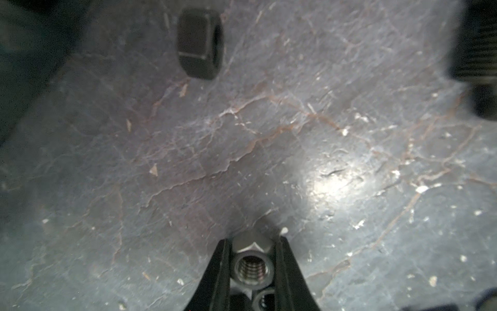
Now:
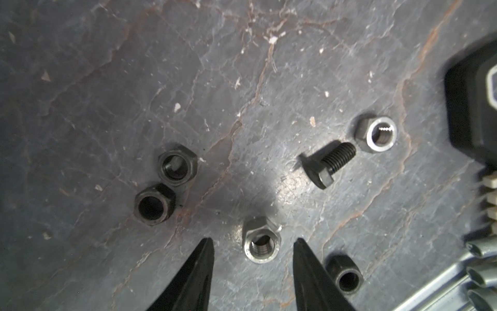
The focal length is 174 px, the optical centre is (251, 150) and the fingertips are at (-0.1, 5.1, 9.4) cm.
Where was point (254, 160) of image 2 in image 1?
[349, 300]
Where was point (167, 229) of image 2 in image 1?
out of view
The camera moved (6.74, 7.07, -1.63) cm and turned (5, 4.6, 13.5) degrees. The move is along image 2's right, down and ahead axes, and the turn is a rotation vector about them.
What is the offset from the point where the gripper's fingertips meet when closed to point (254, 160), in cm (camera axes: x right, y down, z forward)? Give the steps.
Match in image 1: (349, 300)
Lens distortion: small
With the camera's turn undone = (349, 300) rotated by (-5, -4.6, -13.5) degrees = (372, 293)
Disparity in y = 293 - 160 = 133 px
Pixels from centre = 293 - 150 = 143 px
Depth = (focal length * move down - pixels from centre * move ahead) / disparity = (174 * 7.07 - 143 * (-1.63)) / 133 = (1230.18 - (-233.09)) / 133 = 1463.27 / 133 = 11.0 cm
Right of the camera = (x - centre x) * depth / focal length = (254 - 251) * 11.0 / 174 = 0.2 cm
Down from the camera = (y - centre y) * depth / focal length = (160 - 150) * 11.0 / 174 = 0.6 cm
From the fingertips = (right, down, depth) - fingertips = (0.2, 0.6, 11.0) - (-0.1, 5.1, 9.4) = (0.3, -4.5, 1.6) cm
Would the fingertips close on that exact spot? no
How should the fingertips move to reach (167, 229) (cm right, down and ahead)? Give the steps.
Match in image 1: out of view, so can't triangulate
Estimated depth ≈ 11.9 cm
Right of the camera ≈ -5.8 cm
Down from the camera ≈ 5.1 cm
From the fingertips = (right, down, depth) - fingertips = (-5.8, 5.1, 11.9) - (-0.1, 5.1, 9.4) = (-5.7, 0.0, 2.5) cm
Would the fingertips close on that exact spot? no
